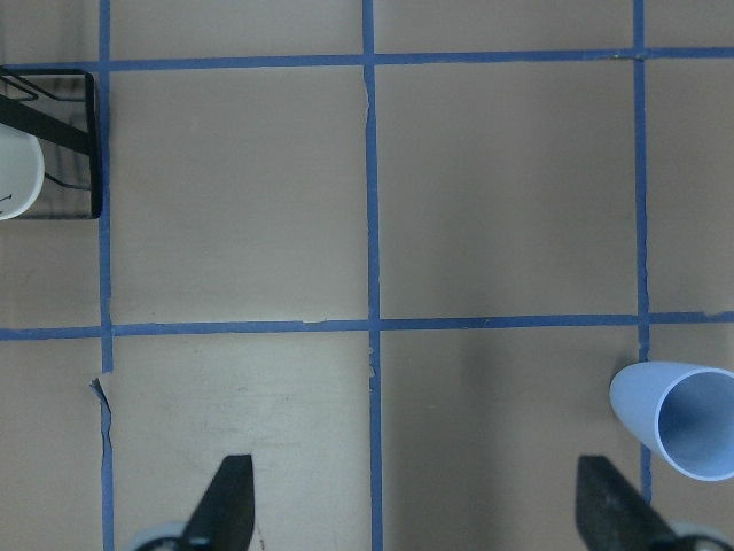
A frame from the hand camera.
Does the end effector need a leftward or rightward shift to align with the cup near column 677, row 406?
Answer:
right
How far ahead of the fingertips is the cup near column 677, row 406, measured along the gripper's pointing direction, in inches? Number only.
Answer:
11.7
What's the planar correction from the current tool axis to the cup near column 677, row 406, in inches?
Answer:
10.1 right, then 3.5 down
